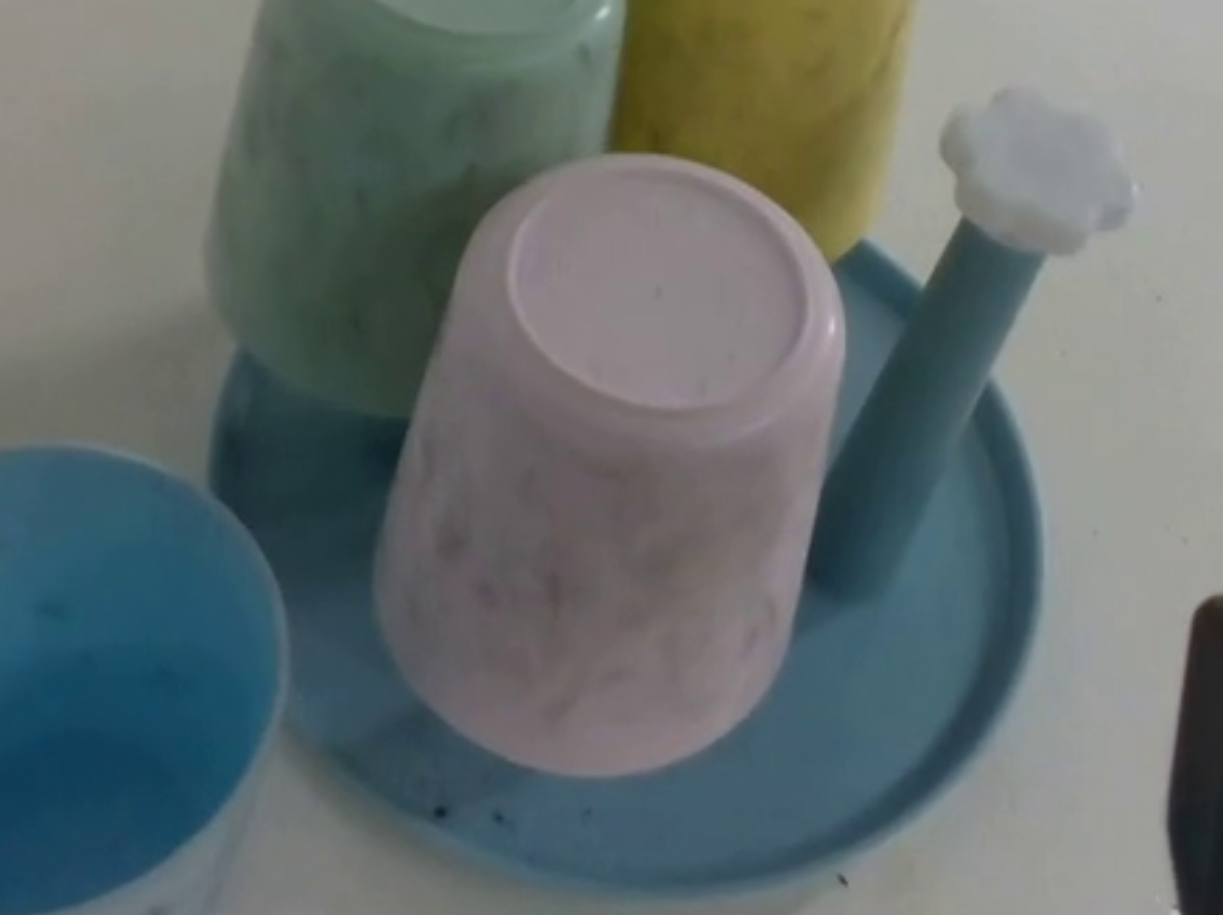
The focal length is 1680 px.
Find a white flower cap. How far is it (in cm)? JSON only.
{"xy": [1042, 174], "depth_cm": 30.0}
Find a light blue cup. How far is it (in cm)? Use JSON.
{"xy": [29, 656], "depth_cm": 32.6}
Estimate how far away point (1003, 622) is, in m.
0.405
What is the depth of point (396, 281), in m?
0.322
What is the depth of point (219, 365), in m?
0.423
